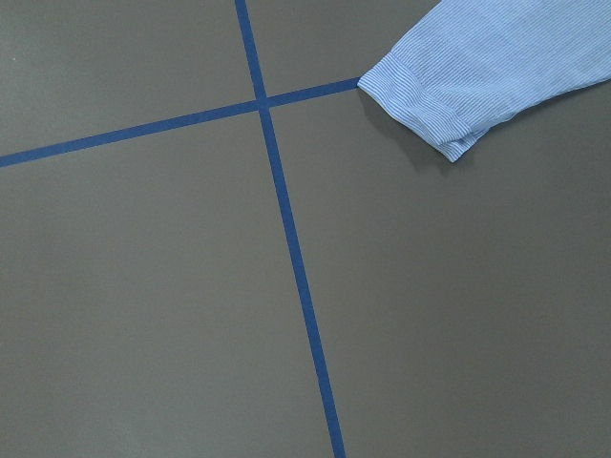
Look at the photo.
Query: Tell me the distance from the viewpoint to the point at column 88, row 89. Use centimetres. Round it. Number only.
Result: 40
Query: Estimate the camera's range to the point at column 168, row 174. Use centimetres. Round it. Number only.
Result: 40
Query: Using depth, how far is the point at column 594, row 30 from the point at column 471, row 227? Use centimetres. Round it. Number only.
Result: 22
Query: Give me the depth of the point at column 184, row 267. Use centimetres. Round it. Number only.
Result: 40
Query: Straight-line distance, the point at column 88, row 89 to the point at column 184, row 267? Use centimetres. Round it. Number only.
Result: 19
